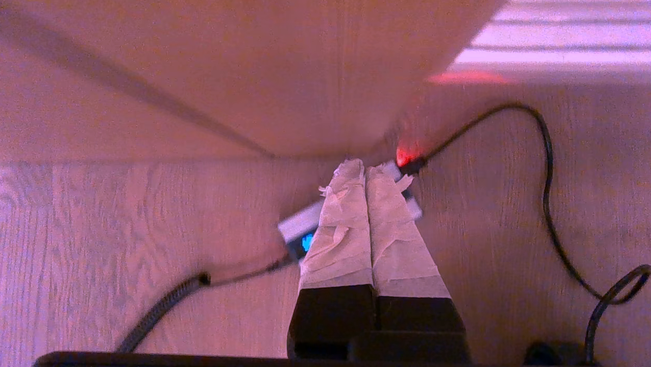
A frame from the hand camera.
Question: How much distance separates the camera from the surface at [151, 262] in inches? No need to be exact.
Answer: ~24 inches

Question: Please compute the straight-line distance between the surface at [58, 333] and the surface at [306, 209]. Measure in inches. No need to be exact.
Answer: ~20 inches

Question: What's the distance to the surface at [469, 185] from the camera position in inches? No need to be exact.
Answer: ~23 inches

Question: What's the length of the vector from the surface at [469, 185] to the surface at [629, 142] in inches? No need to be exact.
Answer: ~11 inches

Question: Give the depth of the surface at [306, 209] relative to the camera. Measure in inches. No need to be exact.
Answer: ~21 inches

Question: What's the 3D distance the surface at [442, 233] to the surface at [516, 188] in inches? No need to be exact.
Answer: ~6 inches

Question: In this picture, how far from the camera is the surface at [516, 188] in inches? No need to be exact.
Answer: ~23 inches

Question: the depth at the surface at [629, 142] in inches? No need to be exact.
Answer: ~23 inches

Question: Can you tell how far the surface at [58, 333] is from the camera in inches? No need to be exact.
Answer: ~24 inches

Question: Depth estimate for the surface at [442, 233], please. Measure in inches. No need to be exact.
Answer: ~23 inches

